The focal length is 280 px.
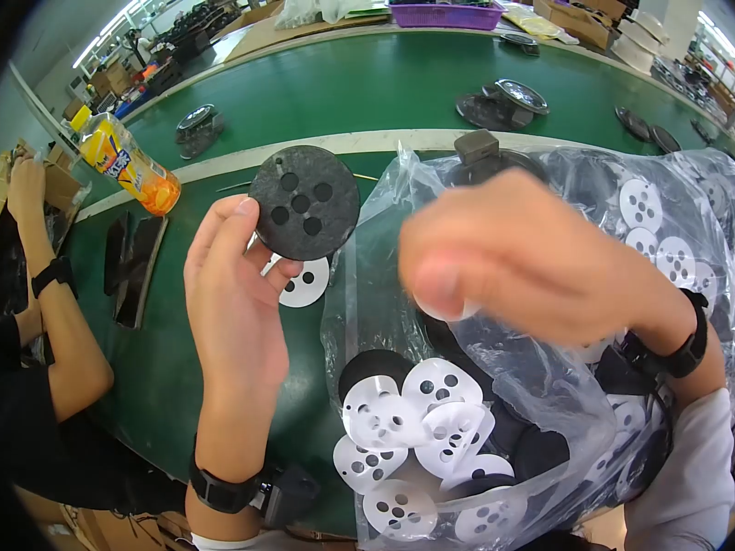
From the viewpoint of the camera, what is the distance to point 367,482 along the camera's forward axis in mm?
179

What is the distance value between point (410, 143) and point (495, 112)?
13.6 cm

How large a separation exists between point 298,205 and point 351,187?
30mm

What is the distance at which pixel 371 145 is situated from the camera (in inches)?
12.10

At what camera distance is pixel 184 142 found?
1.319ft

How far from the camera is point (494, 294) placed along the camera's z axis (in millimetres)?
82

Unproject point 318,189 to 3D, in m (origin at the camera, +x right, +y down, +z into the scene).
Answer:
(-0.027, -0.045, 0.144)

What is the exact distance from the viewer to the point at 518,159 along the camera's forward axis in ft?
0.779

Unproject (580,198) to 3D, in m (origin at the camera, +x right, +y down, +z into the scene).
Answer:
(0.196, -0.072, 0.201)

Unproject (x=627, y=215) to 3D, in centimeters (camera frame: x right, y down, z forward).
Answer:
(26.1, -6.0, 19.0)

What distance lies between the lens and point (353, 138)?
1.041 ft

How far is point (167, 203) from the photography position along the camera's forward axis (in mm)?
325

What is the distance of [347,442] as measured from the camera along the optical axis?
0.636 feet

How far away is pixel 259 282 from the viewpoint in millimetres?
178

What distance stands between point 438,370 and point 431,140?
248 mm
